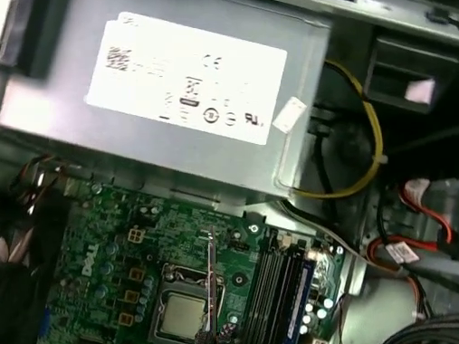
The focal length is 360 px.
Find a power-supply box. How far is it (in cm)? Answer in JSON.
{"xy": [167, 102], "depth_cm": 15.3}
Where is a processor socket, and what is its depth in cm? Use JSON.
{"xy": [179, 315], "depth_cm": 28.4}
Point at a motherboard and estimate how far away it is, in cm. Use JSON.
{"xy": [112, 284], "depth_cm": 29.1}
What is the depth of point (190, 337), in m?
0.285
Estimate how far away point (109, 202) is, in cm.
29.3
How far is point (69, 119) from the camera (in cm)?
15.2
